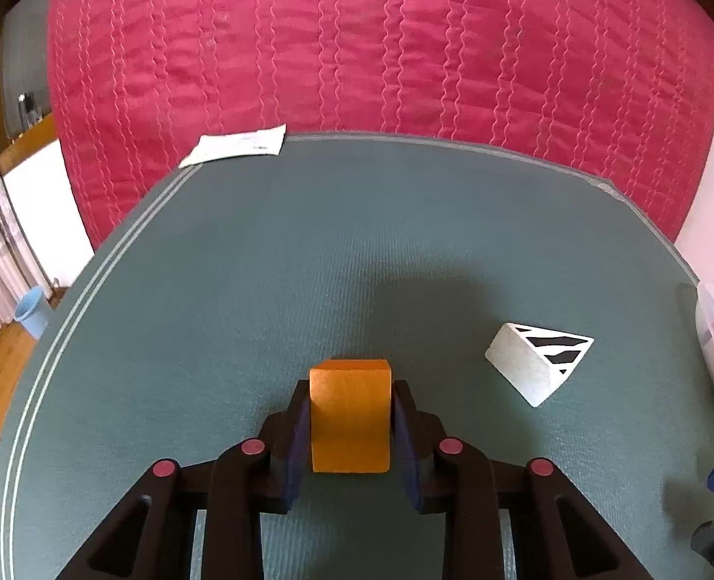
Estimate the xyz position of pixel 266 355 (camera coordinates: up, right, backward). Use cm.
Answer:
(-3.3, -4.6, -14.8)

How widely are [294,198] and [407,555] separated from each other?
27.3 cm

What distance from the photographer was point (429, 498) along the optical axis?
60 millimetres

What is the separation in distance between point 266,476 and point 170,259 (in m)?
0.197

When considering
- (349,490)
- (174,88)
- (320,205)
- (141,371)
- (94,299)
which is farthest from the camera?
(174,88)

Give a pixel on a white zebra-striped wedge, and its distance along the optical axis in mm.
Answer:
(536, 359), 119 mm

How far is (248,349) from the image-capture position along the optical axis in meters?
0.150

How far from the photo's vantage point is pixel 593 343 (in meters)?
0.157

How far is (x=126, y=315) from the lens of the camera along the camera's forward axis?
6.40 inches

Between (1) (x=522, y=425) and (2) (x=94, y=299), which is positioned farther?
(2) (x=94, y=299)

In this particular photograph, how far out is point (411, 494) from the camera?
68mm

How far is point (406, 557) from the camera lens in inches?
3.18

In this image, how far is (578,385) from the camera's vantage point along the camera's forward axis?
13.5 cm

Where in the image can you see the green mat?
(254, 283)

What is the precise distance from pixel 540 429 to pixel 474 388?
0.137 ft

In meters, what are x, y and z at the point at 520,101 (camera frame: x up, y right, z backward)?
(0.341, 0.289, -0.411)

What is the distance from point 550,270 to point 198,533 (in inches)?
10.85

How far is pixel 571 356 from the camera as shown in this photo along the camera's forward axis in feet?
0.376

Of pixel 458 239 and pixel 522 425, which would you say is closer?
pixel 522 425
